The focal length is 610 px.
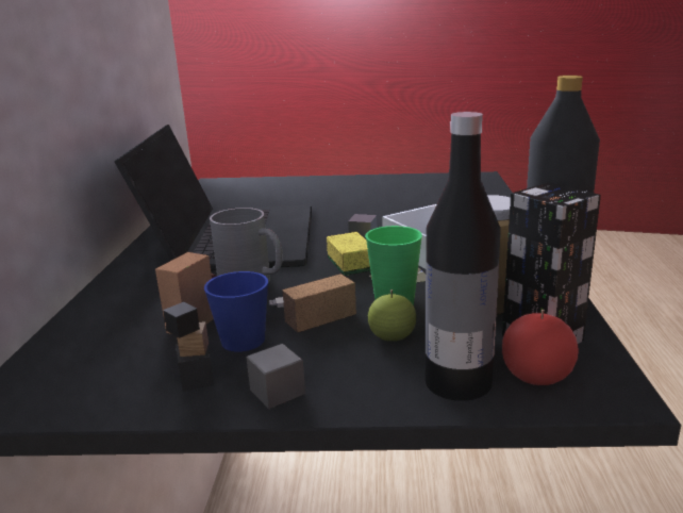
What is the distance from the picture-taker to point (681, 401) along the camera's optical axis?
1.981 m

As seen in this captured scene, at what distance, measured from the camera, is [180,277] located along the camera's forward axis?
0.794 m

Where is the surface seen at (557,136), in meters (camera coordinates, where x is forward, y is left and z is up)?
(0.759, -0.273, 0.151)

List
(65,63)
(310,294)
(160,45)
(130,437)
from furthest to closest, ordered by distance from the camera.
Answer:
1. (160,45)
2. (65,63)
3. (310,294)
4. (130,437)

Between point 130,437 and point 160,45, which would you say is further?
point 160,45

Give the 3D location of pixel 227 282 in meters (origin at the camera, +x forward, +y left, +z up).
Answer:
(0.809, 0.149, -0.034)

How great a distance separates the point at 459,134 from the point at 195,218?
0.727 m

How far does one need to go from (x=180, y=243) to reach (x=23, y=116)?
1.001 ft

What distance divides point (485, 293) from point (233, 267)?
44.4 centimetres

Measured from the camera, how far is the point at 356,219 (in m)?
1.117

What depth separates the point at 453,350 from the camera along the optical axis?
0.638 m

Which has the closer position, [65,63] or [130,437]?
[130,437]

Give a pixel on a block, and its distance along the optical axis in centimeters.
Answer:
(276, 376), 65.6 centimeters

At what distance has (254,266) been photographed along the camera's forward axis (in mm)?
942

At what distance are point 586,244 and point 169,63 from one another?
3.701ft

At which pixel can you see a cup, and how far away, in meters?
(394, 260), 0.820 meters

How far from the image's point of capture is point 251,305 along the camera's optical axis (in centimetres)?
75.5

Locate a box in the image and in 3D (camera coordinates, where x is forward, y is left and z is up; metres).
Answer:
[185, 283], at (0.805, 0.201, -0.035)

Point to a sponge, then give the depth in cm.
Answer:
(348, 253), 97.7 cm

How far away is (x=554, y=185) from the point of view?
0.731 m

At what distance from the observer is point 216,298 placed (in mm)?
747
